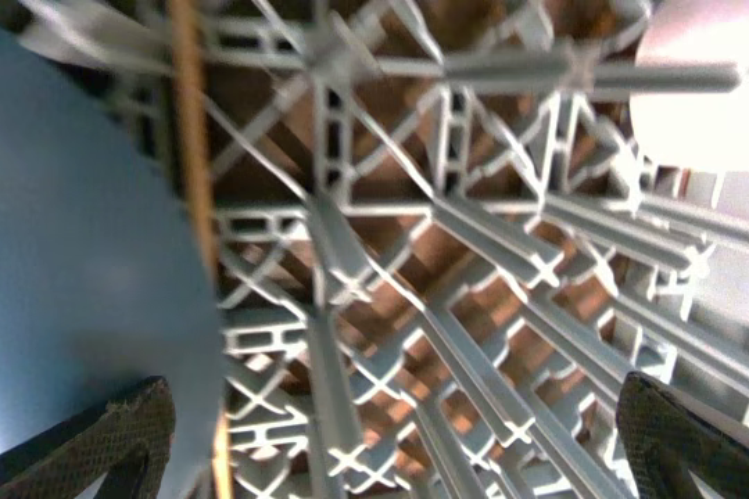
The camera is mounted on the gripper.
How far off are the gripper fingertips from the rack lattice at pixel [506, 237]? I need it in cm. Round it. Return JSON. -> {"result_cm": 7}
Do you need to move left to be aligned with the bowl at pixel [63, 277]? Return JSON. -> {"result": true}
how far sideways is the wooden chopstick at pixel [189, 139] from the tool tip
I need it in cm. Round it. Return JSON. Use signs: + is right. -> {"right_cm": -7}
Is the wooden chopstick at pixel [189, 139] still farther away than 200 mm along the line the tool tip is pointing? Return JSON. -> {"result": false}
